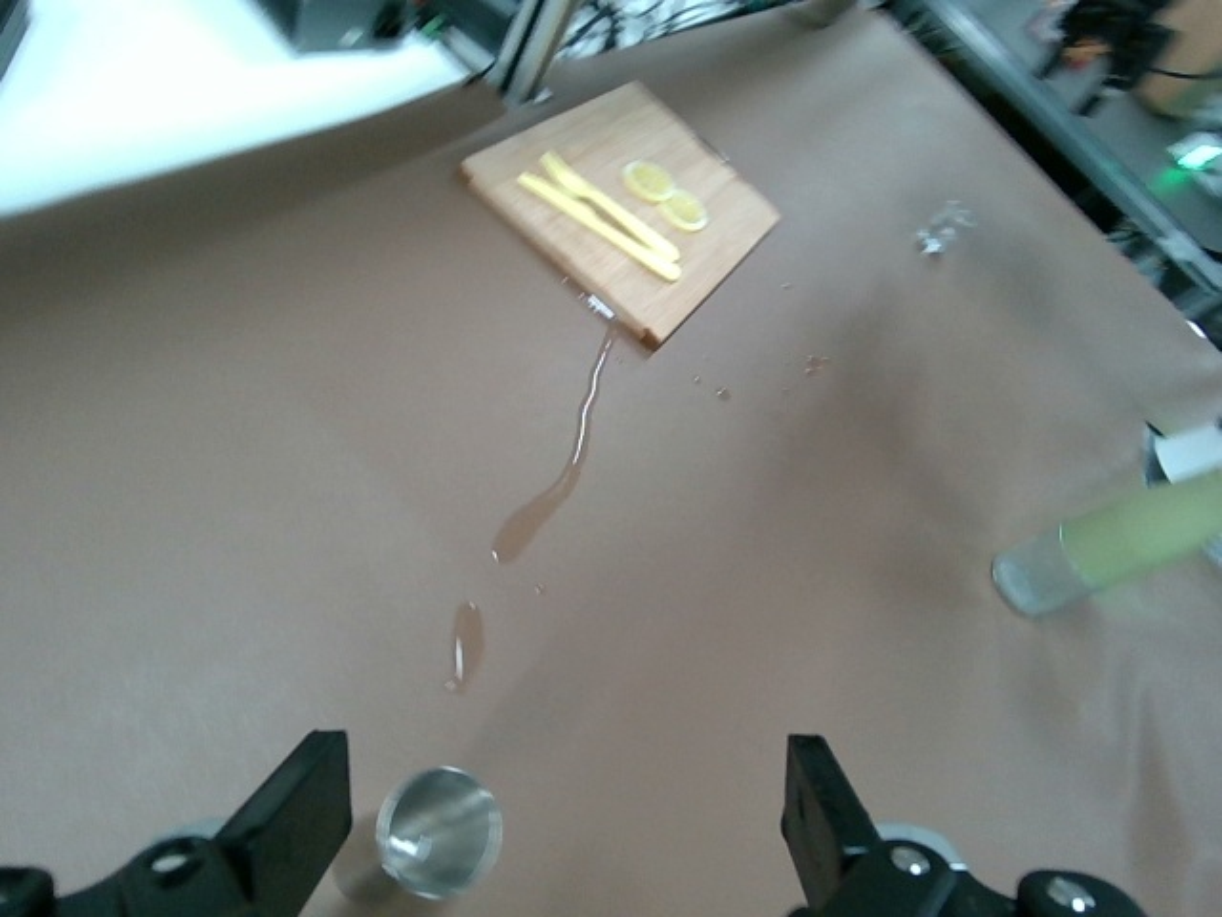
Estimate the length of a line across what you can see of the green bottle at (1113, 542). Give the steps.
Physical size ≈ 6.6 cm
Opposite edges: (1099, 508), (1128, 577)
Apparent size = √((1128 − 1099)² + (577 − 508)²) = 75 px
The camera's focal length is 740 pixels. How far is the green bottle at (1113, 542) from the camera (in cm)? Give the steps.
Depth = focal length × physical size ÷ apparent size = 740 × 6.6 ÷ 75 = 65.1 cm
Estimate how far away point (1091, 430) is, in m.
1.053
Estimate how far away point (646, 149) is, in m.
0.796
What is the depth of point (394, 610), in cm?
44.7
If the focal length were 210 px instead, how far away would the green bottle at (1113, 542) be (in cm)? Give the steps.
Depth = focal length × physical size ÷ apparent size = 210 × 6.6 ÷ 75 = 18.5 cm
